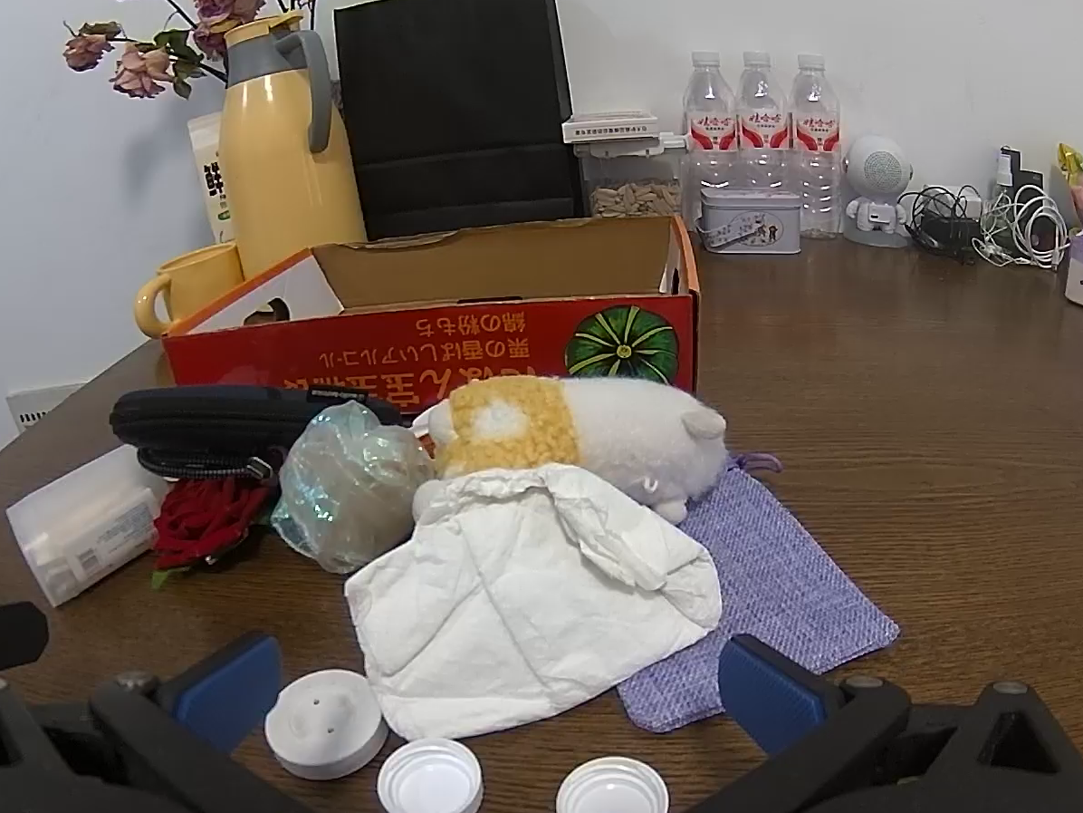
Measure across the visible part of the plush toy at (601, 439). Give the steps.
Real span ≈ 12.0 cm
Edges: (435, 406), (724, 464)
Apparent span = √((724 - 435)² + (464 - 406)²) = 295 px
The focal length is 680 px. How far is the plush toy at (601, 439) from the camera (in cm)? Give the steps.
Distance from the camera = focal length · real span / apparent span = 680 · 12.0 / 295 = 27.7 cm
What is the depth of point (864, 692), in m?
0.082
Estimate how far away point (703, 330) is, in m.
0.474
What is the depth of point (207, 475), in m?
0.290
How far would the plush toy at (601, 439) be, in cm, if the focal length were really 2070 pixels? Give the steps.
Distance from the camera = focal length · real span / apparent span = 2070 · 12.0 / 295 = 84.2 cm
